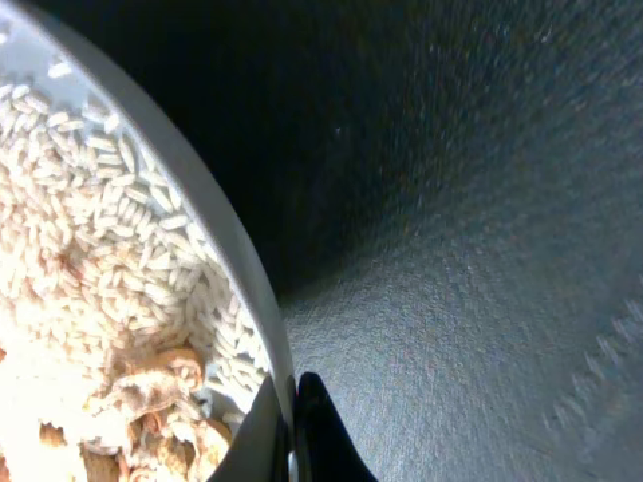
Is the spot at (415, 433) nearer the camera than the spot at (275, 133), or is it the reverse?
spot at (275, 133)
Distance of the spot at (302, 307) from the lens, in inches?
6
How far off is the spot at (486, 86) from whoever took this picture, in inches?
4
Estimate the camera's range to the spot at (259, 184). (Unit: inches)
6
